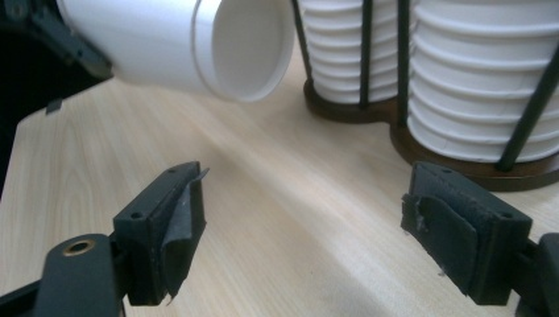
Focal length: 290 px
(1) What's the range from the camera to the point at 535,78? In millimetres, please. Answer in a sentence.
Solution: The estimated depth of the point at 535,78 from the camera is 119 millimetres.
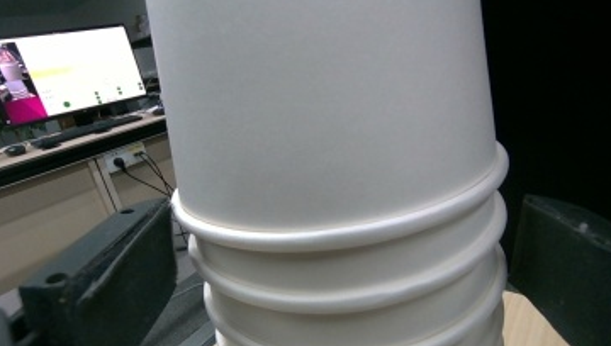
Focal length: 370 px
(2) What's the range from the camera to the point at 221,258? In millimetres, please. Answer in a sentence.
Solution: The estimated depth of the point at 221,258 from the camera is 69 millimetres.
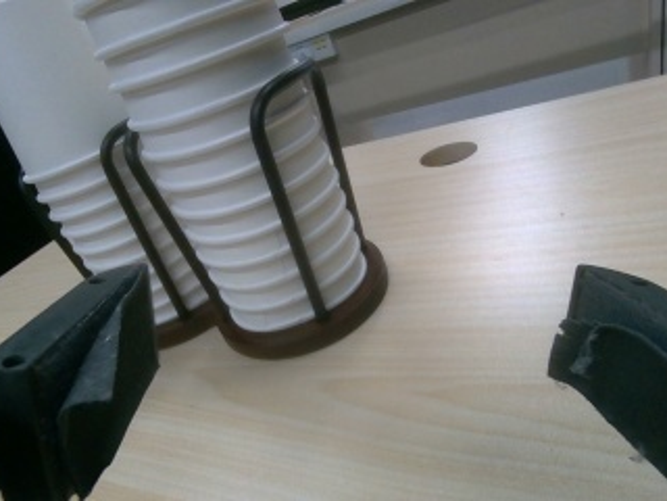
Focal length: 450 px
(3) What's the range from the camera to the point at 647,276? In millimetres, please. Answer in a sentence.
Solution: The estimated depth of the point at 647,276 from the camera is 189 millimetres.
